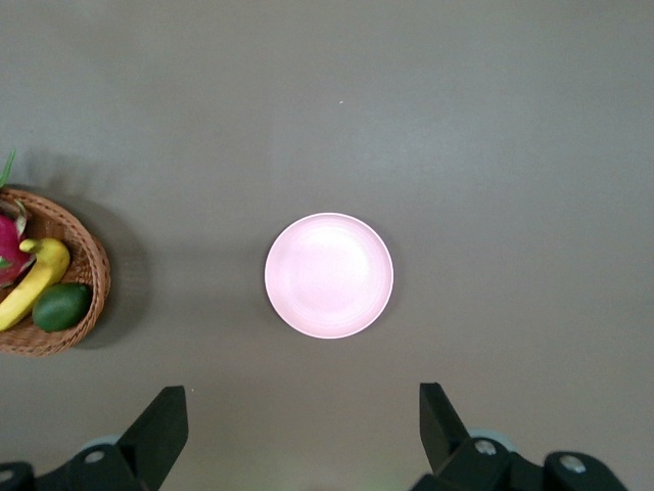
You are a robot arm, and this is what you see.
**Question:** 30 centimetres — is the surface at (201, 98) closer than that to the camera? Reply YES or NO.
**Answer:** NO

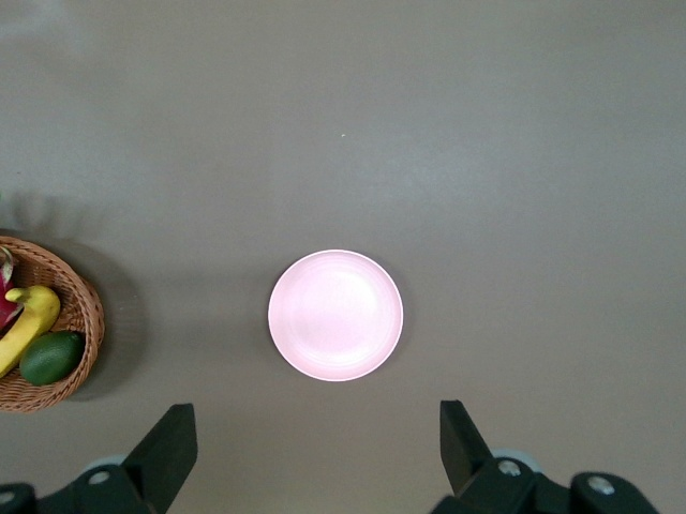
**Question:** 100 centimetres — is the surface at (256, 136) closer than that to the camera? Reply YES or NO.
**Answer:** YES

